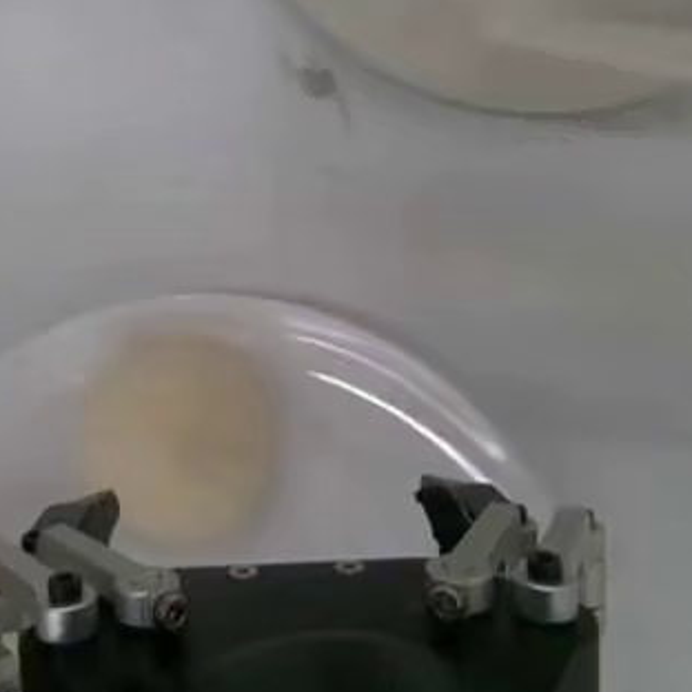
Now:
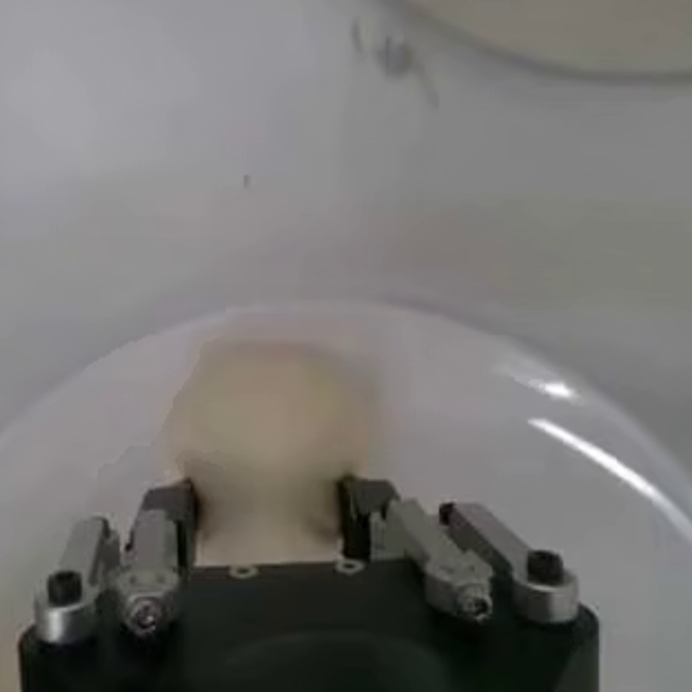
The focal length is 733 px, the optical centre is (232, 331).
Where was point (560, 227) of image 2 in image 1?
[447, 246]
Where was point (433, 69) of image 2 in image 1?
[350, 97]
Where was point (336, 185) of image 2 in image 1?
[255, 196]
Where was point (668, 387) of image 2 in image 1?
[525, 390]
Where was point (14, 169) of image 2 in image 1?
out of view
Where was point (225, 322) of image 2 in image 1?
[146, 314]
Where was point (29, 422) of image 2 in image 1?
out of view
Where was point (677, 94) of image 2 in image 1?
[562, 134]
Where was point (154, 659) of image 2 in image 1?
on the gripper
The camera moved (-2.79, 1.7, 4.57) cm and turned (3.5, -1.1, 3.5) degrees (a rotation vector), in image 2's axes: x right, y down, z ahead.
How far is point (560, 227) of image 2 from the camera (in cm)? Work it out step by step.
In image 1: (447, 246)
Lens distortion: small
Corrected for the turn = (447, 246) rotated by (-3.5, 1.1, -3.5) degrees = (457, 277)
Shift in x = 457 − 560 = -103 px
Pixels from centre = 457 − 232 = 225 px
Depth = (focal length × move right − pixels from centre × move ahead) / shift = (733 × (-2.79) − 225 × 4.57) / (-103) = (-2045.07 − 1028.25) / (-103) = -3073.32 / (-103) = 29.8 cm
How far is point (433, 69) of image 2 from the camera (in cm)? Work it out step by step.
In image 1: (350, 97)
Lens distortion: small
Corrected for the turn = (350, 97) rotated by (-3.5, 1.1, -3.5) degrees = (349, 138)
Shift in x = 349 − 433 = -84 px
Pixels from centre = 349 − 232 = 117 px
Depth = (focal length × move right − pixels from centre × move ahead) / shift = (733 × (-2.79) − 117 × 4.57) / (-84) = (-2045.07 − 534.69) / (-84) = -2579.76 / (-84) = 30.7 cm
